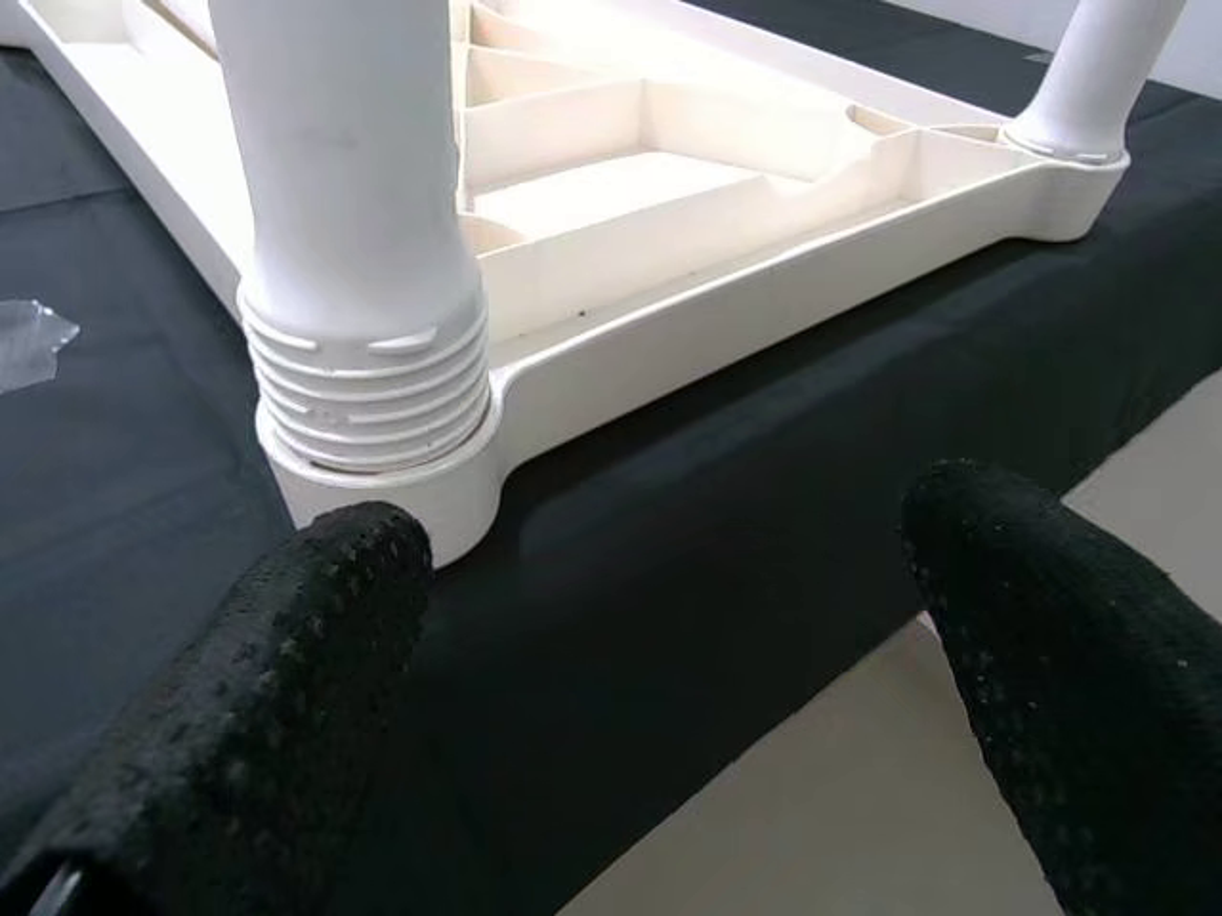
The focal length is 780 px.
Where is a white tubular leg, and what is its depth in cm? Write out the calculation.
Position in the image: (363, 296)
Endpoints: (257, 241), (456, 222)
Apparent size = √((456 − 257)² + (241 − 222)²) = 200 px
Physical size ≈ 3.6 cm
Depth = focal length × physical size ÷ apparent size = 780 × 3.6 ÷ 200 = 14.0 cm
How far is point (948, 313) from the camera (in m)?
0.293
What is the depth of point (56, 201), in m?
0.318
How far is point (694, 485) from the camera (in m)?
0.224
